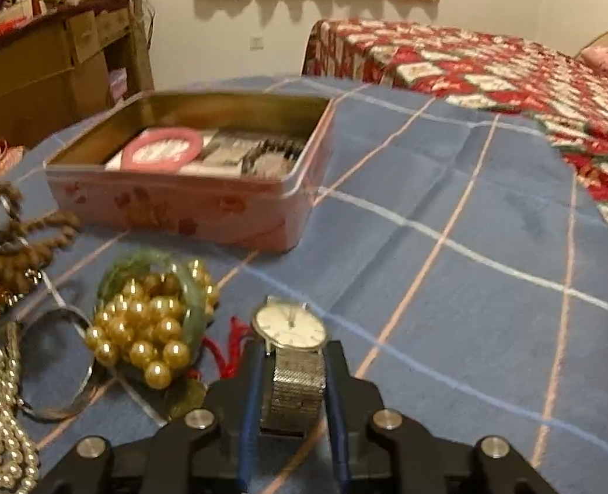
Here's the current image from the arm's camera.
If I'm looking through this camera, how far away is the open pink tin seen at 183,208? [m]
Not visible? Then just say "missing". Answer: 0.203
Range to the spot at 133,42? [m] Answer: 1.483
Locate the silver wristwatch with one point. Not visible? Then just say "missing". Answer: 291,325
ok so the spot at 586,219 and the spot at 303,344, which one is further away from the camera in this shot Answer: spot at 586,219
Point to the blue checked tablecloth, then give the depth in m. Not visible? Then just say "missing". Answer: 446,226, 0.228 metres
